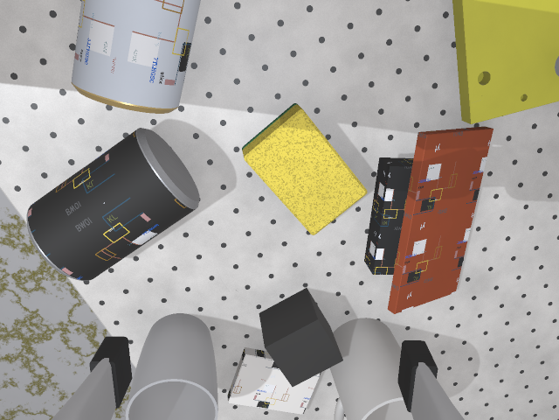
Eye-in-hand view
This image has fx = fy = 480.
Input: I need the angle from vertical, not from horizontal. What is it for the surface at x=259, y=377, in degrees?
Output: 90
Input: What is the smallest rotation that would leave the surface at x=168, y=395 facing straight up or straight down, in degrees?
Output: 86
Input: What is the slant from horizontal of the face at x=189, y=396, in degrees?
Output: 87
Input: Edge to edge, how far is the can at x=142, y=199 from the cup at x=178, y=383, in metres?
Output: 0.08
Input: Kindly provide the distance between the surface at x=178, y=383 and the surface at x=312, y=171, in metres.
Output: 0.24
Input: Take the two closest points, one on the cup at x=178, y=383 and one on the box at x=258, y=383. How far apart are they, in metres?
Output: 0.03
